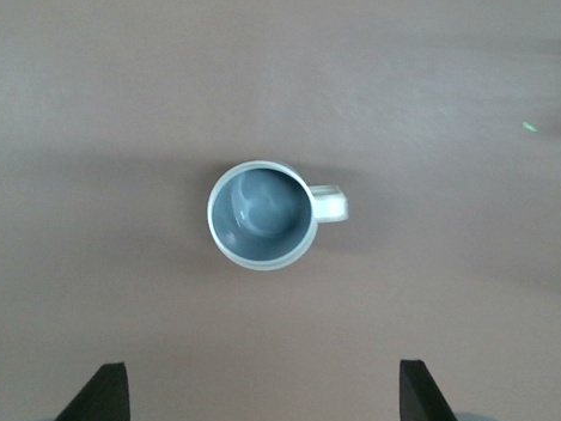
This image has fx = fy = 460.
Query: If I drew a straight line from the point at 276,281 to the point at 544,208, how long would it be (mm)? Roughly is fine.
Result: 264 millimeters
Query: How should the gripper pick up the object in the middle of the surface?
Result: Close the fingers gently around its handle or rim and keep it upright while lifting.
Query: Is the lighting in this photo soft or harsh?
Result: Soft
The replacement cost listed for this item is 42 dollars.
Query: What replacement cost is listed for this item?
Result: The listed replacement cost is 42 dollars.
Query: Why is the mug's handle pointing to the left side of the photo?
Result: It isn't; the handle points to the right side of the photo.
Query: Checking: how far is the cup at 262,217 from my camera right now (mm)? Roughly is fine.
Result: 438 millimeters
Query: Tell me how far into the scene the point at 476,298 sits, measured from the camera. (in mm) Roughly is fine.
Result: 443 millimeters
